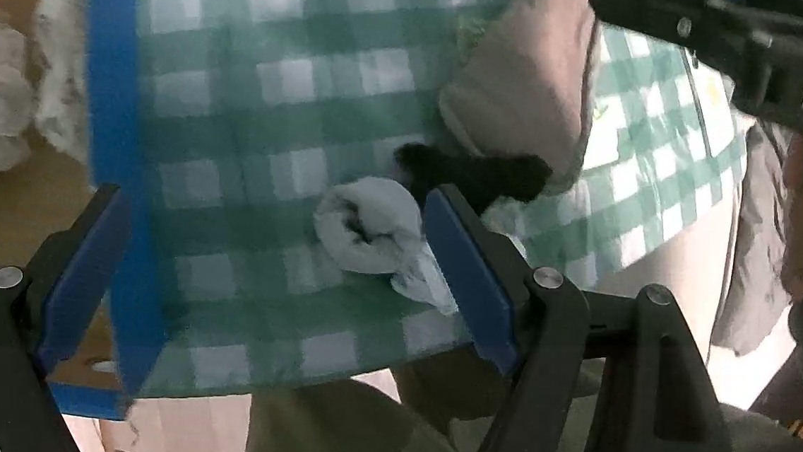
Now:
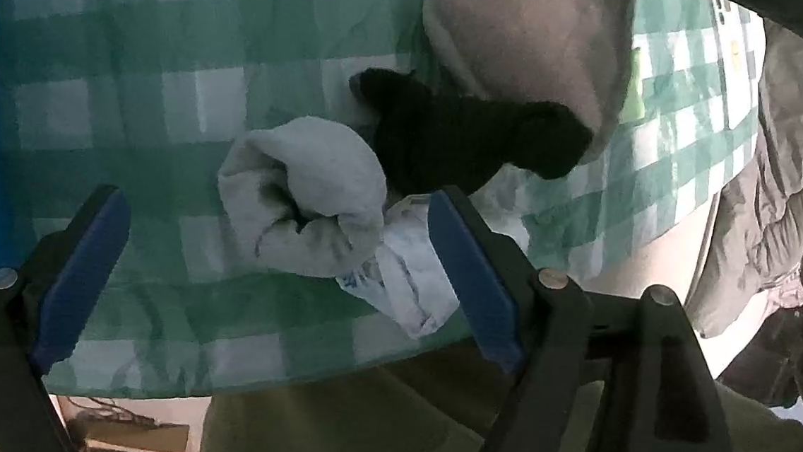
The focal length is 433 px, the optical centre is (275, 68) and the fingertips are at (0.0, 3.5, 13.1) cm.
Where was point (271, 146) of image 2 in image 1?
[348, 194]
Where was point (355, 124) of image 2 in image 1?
[399, 180]
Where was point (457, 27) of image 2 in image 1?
[462, 110]
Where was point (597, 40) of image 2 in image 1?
[562, 107]
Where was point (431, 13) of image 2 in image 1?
[444, 102]
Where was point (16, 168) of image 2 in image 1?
[161, 223]
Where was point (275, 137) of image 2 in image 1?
[350, 188]
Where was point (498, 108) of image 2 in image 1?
[490, 162]
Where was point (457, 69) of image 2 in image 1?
[463, 138]
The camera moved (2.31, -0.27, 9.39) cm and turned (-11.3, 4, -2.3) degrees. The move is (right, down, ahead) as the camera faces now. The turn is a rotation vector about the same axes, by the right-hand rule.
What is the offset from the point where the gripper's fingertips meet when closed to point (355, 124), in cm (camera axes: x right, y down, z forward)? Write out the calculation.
Match in image 1: (399, 180)
Lens distortion: too large to triangulate
Depth ≈ 18.4 cm
Right of the camera = (x − centre x) × depth ÷ focal length = (355 − 275) × 18.4 ÷ 433 = 3.4 cm
Down from the camera = (y − centre y) × depth ÷ focal length = (124 − 68) × 18.4 ÷ 433 = 2.4 cm
Offset = (right, down, depth) − fingertips = (3.4, 2.4, 18.4) − (0.0, 3.5, 13.1) = (3.4, -1.1, 5.3) cm
Between the fingers? no
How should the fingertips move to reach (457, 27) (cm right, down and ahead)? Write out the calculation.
Match in image 1: (462, 110)
Lens distortion: too large to triangulate
Depth ≈ 16.8 cm
Right of the camera ≈ 7.6 cm
Down from the camera ≈ -1.7 cm
Offset = (right, down, depth) − fingertips = (7.6, -1.7, 16.8) − (0.0, 3.5, 13.1) = (7.6, -5.2, 3.7) cm
Between the fingers? no
